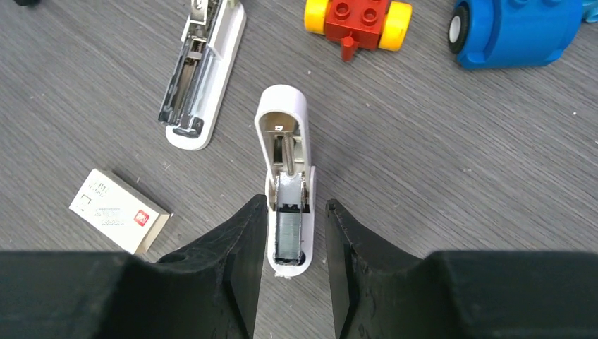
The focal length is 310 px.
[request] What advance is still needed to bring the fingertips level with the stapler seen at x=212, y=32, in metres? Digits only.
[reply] 0.098
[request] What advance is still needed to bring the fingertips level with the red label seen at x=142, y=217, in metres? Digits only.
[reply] 0.014
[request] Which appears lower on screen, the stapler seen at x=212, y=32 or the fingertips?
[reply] the fingertips
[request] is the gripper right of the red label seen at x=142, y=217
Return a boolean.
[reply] true
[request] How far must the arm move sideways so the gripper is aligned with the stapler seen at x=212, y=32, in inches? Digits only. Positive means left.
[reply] 2.0
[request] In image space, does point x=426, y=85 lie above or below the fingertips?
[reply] above
